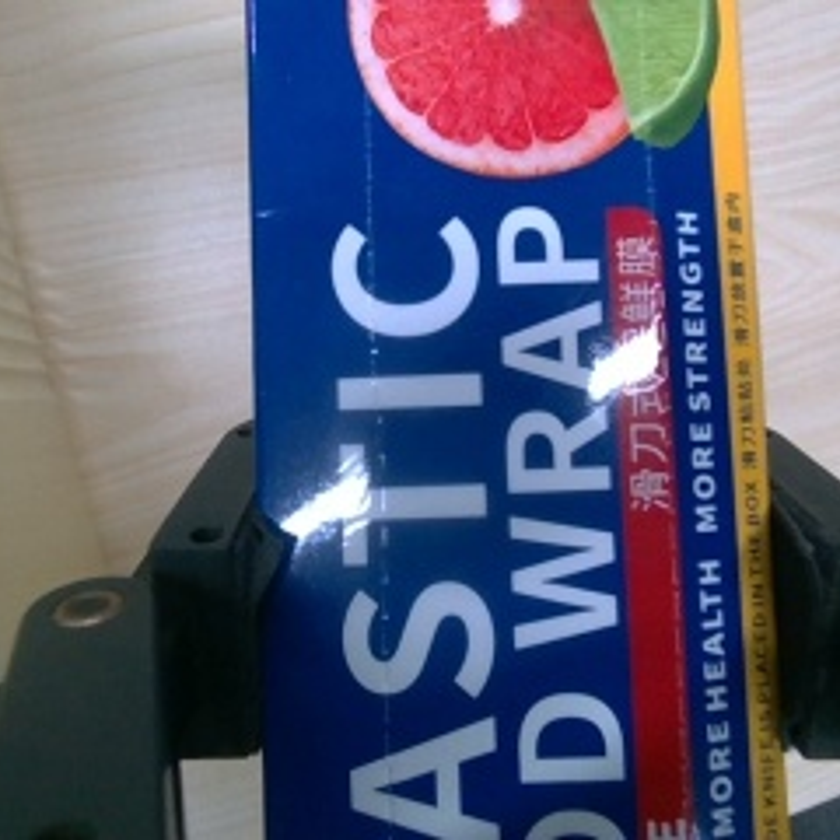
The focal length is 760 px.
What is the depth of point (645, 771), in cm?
7.7
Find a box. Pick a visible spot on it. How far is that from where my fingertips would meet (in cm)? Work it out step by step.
Where the fingertips would meet: pixel (485, 470), depth ≈ 11.4 cm
Box: pixel (509, 421), depth ≈ 8.1 cm
Ahead = object depth − fingertip depth = 8.1 − 11.4 = -3.3 cm
Right of the fingertips ≈ 0.0 cm
Down from the fingertips ≈ -0.7 cm
Straight-line distance = √(ahead² + right² + down²) = √((-3.3)² + 0.0² + (-0.7)²) = 3.4 cm
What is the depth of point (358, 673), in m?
0.08
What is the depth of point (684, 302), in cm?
8.2
